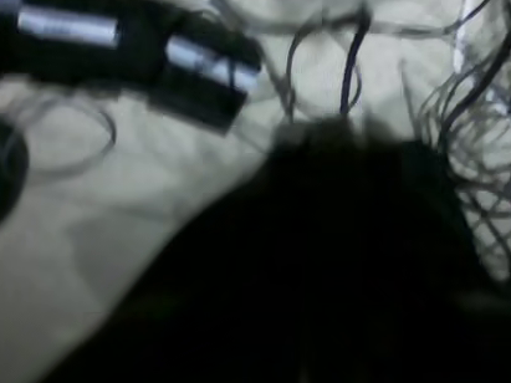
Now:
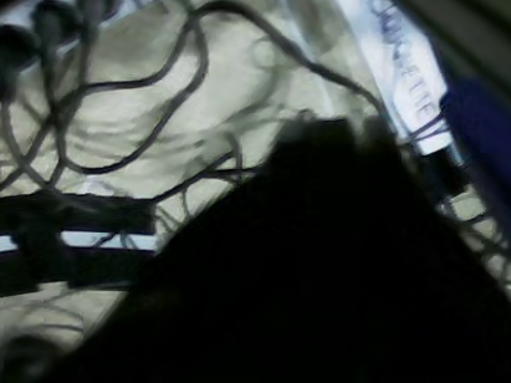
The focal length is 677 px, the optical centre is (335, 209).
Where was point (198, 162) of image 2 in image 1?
[320, 16]
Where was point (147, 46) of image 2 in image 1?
out of view
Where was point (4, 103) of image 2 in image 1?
out of view
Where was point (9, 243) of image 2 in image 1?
[111, 35]
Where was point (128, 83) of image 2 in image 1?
out of view
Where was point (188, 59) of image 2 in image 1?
out of view
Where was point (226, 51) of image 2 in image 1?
out of view
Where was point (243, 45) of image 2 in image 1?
out of view
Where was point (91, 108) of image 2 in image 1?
out of view
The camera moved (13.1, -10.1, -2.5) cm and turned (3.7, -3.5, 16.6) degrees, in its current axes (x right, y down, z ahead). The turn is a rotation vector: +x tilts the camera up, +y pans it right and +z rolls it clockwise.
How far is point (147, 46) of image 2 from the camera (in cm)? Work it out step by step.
Same point in image 1: out of view, so can't triangulate
Estimated depth ≈ 66.3 cm
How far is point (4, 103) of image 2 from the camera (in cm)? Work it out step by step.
Same point in image 1: out of view, so can't triangulate
Estimated depth ≈ 62.8 cm
